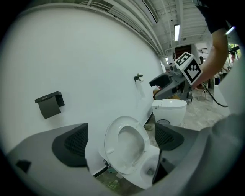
Query: Depth to the raised seat near (126, 143), please.
Result: 33.2 centimetres
Query: Of pixel (113, 95) and pixel (145, 91), which is a longer way from the camera?
Result: pixel (145, 91)
Query: How far into the scene is pixel (101, 101), counting from the camera?
Result: 53.8 centimetres
Query: Estimate depth: pixel (69, 116).
Result: 34.0 centimetres
